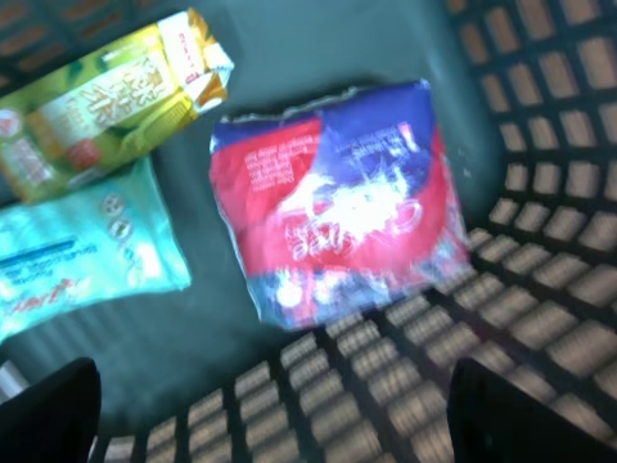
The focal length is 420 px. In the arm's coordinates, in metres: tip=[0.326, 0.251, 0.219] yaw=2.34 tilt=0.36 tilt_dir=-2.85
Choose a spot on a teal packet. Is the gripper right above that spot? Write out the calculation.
Teal packet: at (67, 252)
Where the gripper would land: (218, 242)
Gap right in the image ≈ -0.091 m
Gap up in the image ≈ -0.001 m
Image right, in the arm's axes = (cos(yaw), sin(yaw)) = (cos(2.34), sin(2.34)) = (-0.696, 0.718)
Image up, in the arm's axes = (-sin(yaw), cos(yaw)) = (-0.718, -0.696)
Move = gap right · image right + gap up · image up = -0.091 · (-0.696, 0.718) + (-0.001) · (-0.718, -0.696) = (0.064, -0.065) m
New position = tip + move = (0.326, 0.251) + (0.064, -0.065) = (0.390, 0.186) m
Distance to move = √(0.064² + (-0.065)²) = 0.091 m
Lined up (within 0.02 m)? 0.091 ≥ 0.02, so no
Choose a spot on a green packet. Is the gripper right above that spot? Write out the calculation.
Green packet: at (93, 116)
Where the gripper would land: (218, 242)
Gap right in the image ≈ -0.069 m
Gap up in the image ≈ 0.077 m
Image right, in the arm's axes = (cos(yaw), sin(yaw)) = (cos(2.34), sin(2.34)) = (-0.696, 0.718)
Image up, in the arm's axes = (-sin(yaw), cos(yaw)) = (-0.718, -0.696)
Move = gap right · image right + gap up · image up = -0.069 · (-0.696, 0.718) + 0.077 · (-0.718, -0.696) = (-0.007, -0.103) m
New position = tip + move = (0.326, 0.251) + (-0.007, -0.103) = (0.319, 0.148) m
Distance to move = √((-0.007)² + (-0.103)²) = 0.103 m
Lined up (within 0.02 m)? 0.103 ≥ 0.02, so no
